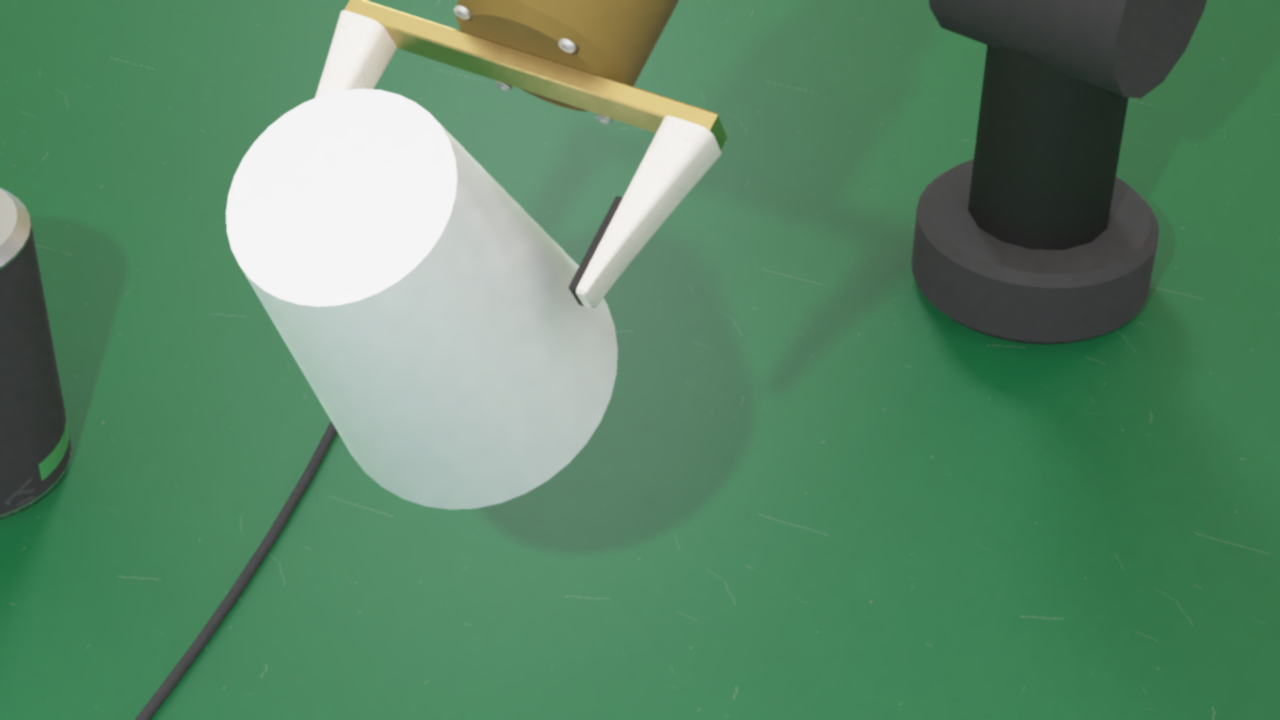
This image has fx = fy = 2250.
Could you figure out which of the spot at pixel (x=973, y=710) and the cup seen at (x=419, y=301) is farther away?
the spot at pixel (x=973, y=710)
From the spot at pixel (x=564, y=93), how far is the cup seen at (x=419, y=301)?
9.6 cm
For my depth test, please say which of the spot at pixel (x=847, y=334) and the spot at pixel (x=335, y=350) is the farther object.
the spot at pixel (x=847, y=334)
